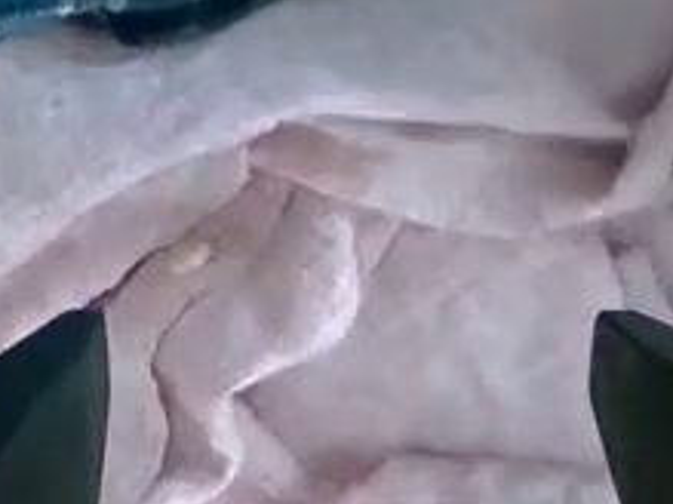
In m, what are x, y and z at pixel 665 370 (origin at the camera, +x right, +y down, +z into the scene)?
(0.030, 0.011, 0.094)

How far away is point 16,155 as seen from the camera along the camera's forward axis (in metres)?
0.24

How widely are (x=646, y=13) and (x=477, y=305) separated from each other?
3.60 inches

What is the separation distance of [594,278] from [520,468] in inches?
2.16

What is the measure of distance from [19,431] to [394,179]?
0.572 ft

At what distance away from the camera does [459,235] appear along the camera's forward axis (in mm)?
254

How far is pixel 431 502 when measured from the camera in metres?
0.27

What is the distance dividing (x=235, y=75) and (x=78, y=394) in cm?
15.2

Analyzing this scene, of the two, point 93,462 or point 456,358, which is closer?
point 93,462

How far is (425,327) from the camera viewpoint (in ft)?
0.88

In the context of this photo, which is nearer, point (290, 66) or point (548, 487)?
point (290, 66)

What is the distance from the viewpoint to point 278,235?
0.25 metres

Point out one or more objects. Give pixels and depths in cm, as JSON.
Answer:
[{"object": "pale pink shirt", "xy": [505, 210], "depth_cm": 24.7}]

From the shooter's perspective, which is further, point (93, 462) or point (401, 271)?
point (401, 271)

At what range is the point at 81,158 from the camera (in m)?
0.23

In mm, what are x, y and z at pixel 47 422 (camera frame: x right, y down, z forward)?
(-24, 14, 82)

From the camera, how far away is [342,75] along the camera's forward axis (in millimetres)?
230

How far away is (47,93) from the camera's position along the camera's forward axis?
0.24m
